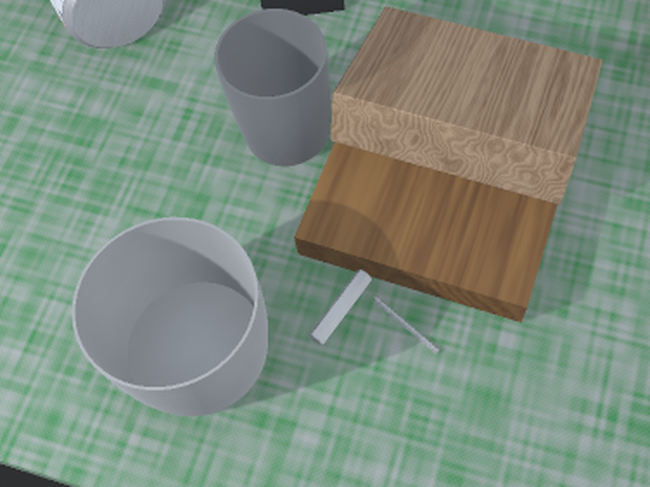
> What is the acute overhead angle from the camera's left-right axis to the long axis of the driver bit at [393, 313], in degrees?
44
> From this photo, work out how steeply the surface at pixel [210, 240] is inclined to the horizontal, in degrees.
89
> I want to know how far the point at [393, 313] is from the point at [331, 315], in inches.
1.4
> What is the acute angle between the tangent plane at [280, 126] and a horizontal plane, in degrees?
87
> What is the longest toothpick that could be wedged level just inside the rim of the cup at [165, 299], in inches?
3.3
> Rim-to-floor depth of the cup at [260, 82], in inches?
2.7
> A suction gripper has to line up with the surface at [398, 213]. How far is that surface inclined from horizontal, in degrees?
0
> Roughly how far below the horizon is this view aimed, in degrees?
63
